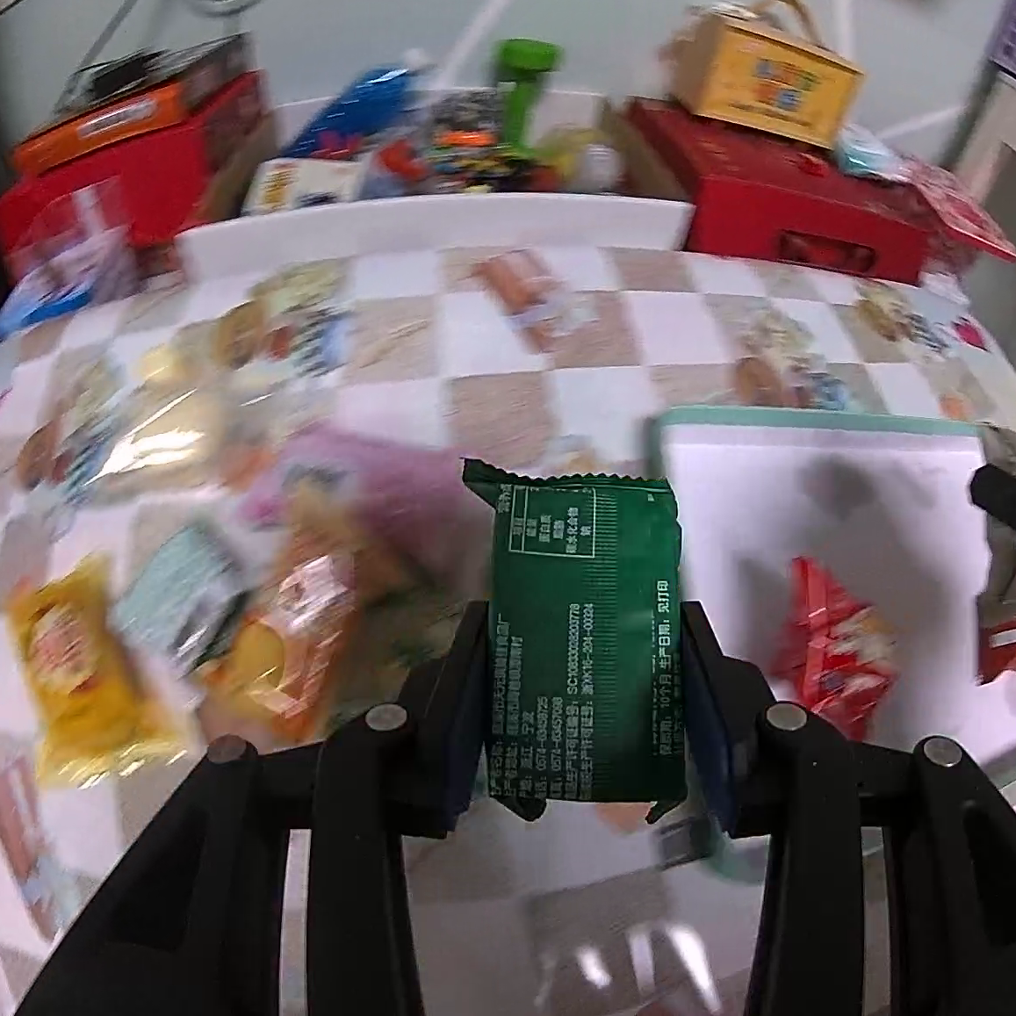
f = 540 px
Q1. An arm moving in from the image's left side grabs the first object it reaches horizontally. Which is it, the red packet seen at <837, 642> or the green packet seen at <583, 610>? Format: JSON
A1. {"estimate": "the green packet"}

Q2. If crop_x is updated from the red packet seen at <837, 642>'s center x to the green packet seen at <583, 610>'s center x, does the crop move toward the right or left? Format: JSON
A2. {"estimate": "left"}

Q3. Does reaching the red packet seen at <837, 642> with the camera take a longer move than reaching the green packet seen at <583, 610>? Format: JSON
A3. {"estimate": "yes"}

